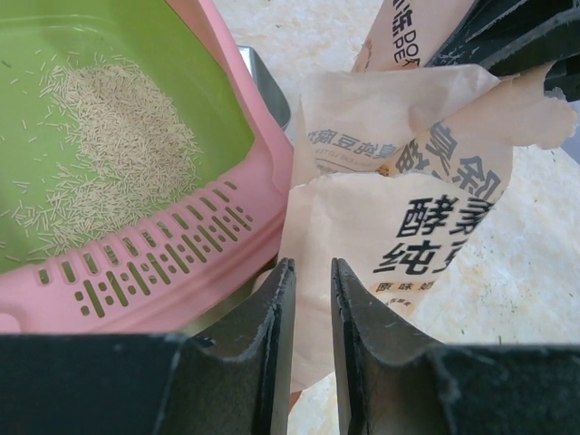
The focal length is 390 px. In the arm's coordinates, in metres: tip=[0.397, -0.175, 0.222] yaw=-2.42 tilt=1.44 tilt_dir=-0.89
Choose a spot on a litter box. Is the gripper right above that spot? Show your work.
Litter box: at (147, 276)
Where the gripper would land: (312, 268)
Error right in the picture ≈ -0.070 m
Error up in the picture ≈ 0.032 m, after correcting for the viewing angle (in raw pixels, the point is below the landing spot)
Picture right, in the arm's axes = (cos(yaw), sin(yaw)) = (cos(-2.42), sin(-2.42)) = (-0.751, -0.661)
Picture up, in the arm's axes = (-sin(yaw), cos(yaw)) = (0.661, -0.751)
Move = error right × picture right + error up × picture up = -0.070 × (-0.751, -0.661) + 0.032 × (0.661, -0.751) = (0.074, 0.022) m
New position = tip + move = (0.397, -0.175) + (0.074, 0.022) = (0.471, -0.153) m
Distance to move = √(0.074² + 0.022²) = 0.077 m
Lined up (within 0.02 m)? 0.077 ≥ 0.02, so no
